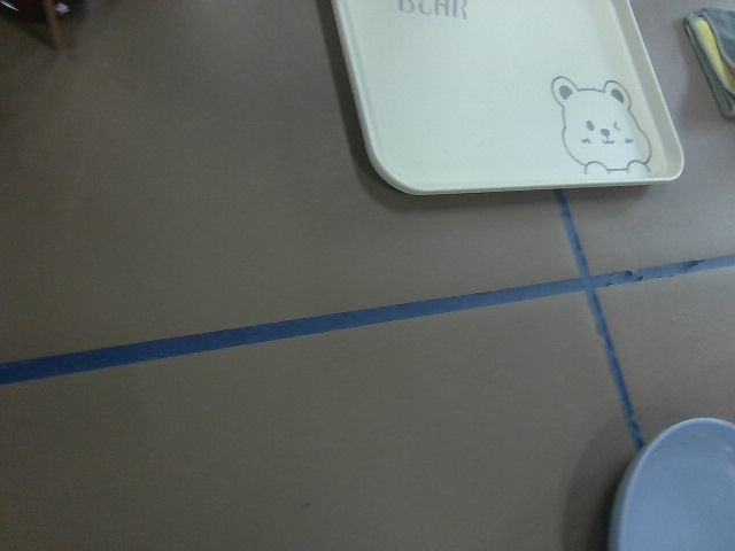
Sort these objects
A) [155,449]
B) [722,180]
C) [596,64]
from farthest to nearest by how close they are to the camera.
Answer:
[722,180]
[596,64]
[155,449]

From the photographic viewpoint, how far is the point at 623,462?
37.3cm

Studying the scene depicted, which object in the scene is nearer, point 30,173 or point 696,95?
point 30,173

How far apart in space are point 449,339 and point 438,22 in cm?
24.3

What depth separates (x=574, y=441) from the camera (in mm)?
361

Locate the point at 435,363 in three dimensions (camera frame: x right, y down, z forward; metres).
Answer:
(0.043, 0.054, 0.334)

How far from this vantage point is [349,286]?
32.5cm

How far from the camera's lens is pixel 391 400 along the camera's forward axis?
1.038ft

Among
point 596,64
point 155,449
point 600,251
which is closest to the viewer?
point 155,449

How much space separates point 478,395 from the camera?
0.341 meters

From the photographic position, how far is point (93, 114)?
0.290 metres

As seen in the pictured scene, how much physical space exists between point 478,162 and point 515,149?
1.50 inches

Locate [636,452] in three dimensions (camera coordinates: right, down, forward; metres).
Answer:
(0.192, 0.125, 0.380)

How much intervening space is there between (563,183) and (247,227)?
0.241 m

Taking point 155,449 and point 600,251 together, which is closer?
point 155,449

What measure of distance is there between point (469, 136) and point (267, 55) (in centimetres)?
15.2

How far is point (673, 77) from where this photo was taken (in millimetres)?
513

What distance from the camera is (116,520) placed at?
249 mm

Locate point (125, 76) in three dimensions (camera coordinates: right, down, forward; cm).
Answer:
(-13.7, -11.5, 30.2)

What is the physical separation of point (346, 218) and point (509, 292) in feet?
0.415

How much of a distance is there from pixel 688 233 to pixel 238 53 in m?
0.397

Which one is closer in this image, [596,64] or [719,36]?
[596,64]

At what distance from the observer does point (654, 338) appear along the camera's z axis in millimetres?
416
